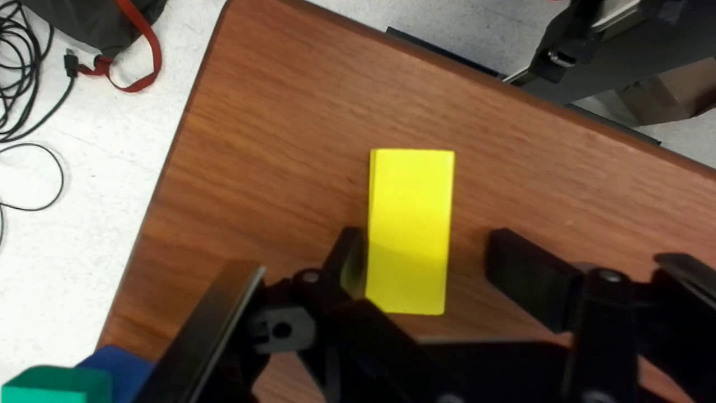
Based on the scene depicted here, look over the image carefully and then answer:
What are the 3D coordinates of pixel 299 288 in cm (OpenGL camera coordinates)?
(-1.6, -2.4, -11.5)

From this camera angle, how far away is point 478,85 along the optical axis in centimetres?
15.6

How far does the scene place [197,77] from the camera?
0.532ft

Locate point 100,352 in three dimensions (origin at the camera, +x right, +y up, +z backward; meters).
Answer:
(-0.102, -0.060, -0.164)

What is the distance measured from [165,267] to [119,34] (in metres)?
0.918

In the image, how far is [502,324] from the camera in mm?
162

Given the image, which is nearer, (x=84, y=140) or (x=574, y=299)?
(x=574, y=299)

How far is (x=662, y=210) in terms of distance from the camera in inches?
6.11

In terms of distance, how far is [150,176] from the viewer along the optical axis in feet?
3.098

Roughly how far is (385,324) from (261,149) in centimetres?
9.5

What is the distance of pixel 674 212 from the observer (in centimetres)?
15.5

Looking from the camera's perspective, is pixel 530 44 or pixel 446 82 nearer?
pixel 446 82

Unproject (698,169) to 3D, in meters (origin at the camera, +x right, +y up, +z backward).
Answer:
(0.129, 0.012, -0.155)

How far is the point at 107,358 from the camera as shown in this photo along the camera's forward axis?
0.161 meters

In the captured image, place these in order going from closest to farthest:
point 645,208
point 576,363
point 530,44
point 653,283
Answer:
point 576,363, point 653,283, point 645,208, point 530,44

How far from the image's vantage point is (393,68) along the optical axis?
157mm

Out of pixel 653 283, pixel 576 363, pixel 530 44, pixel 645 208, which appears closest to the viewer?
pixel 576 363

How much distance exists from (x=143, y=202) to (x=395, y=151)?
0.951 metres

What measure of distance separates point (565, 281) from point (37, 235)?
118.2cm

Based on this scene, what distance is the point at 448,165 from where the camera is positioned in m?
0.146

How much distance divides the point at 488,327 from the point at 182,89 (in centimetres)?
93.1

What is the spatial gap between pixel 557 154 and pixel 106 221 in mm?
1044

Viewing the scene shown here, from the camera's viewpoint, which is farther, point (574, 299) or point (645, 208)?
point (645, 208)
